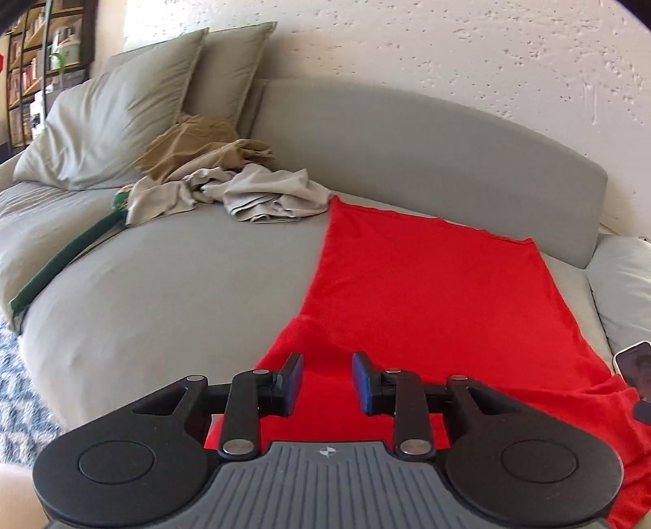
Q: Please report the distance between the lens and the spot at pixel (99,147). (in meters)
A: Looks like 0.534 metres.
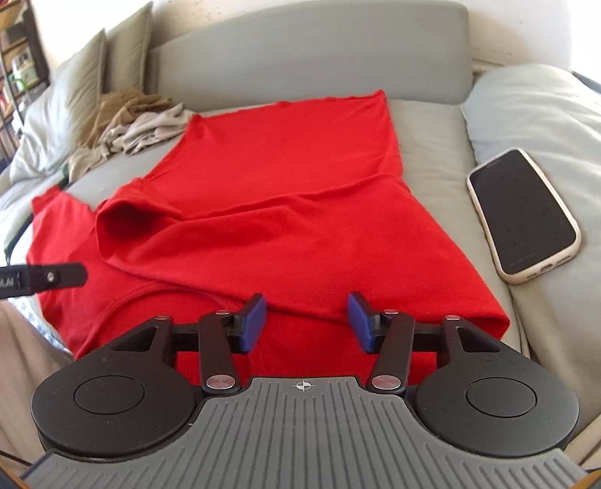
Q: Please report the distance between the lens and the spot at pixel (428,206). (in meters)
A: Looks like 0.246 metres.
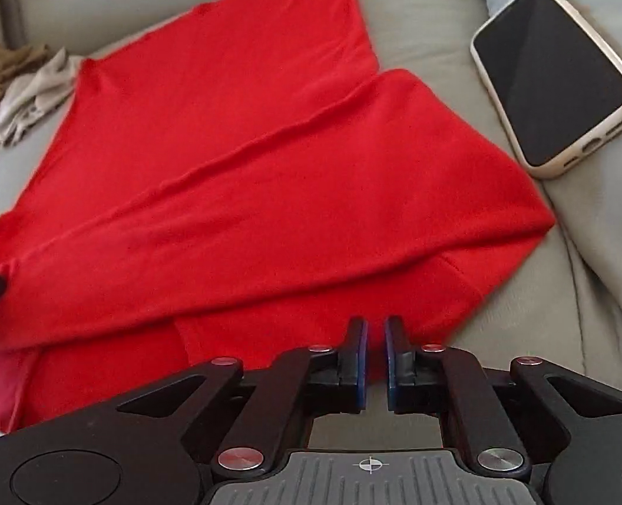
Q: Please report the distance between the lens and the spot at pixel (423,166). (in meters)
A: Looks like 0.200 metres.
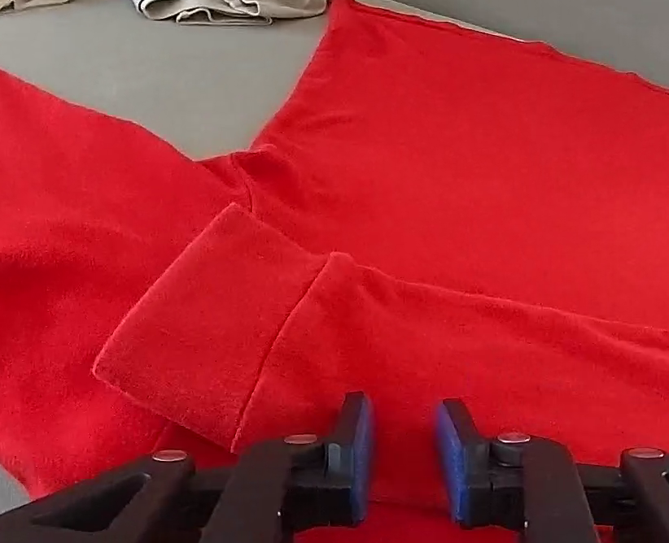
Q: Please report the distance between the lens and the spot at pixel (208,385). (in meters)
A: Looks like 0.135 metres.
